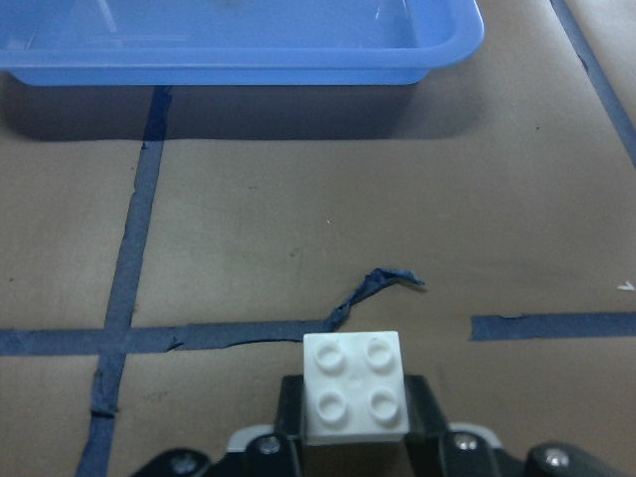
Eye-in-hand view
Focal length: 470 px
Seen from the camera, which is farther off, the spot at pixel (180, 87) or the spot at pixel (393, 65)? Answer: The spot at pixel (180, 87)
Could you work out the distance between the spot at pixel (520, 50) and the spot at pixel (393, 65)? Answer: 111 mm
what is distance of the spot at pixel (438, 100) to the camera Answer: 246 mm
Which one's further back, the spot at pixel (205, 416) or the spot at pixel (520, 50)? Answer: The spot at pixel (520, 50)
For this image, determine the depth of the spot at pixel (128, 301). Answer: 182 mm
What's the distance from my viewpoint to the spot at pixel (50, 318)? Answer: 177 mm
